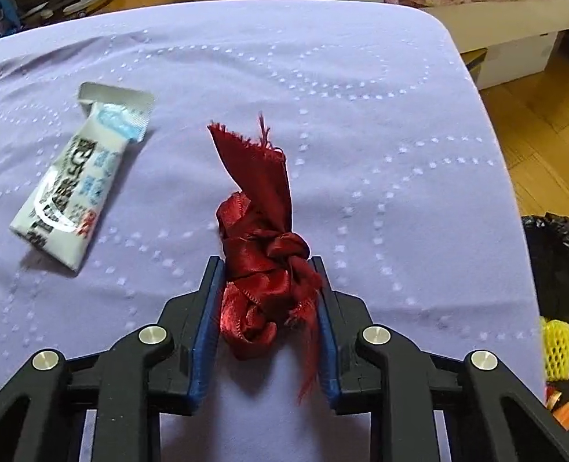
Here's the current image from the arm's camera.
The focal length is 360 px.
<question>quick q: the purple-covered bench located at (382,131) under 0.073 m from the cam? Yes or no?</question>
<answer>no</answer>
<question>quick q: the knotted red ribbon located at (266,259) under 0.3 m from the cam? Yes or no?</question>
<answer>yes</answer>
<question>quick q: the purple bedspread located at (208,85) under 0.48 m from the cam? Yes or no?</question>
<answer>yes</answer>
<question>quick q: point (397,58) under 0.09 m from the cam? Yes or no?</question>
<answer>no</answer>
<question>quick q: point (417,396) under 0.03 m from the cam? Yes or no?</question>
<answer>no</answer>
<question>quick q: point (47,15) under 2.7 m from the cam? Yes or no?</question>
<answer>yes</answer>
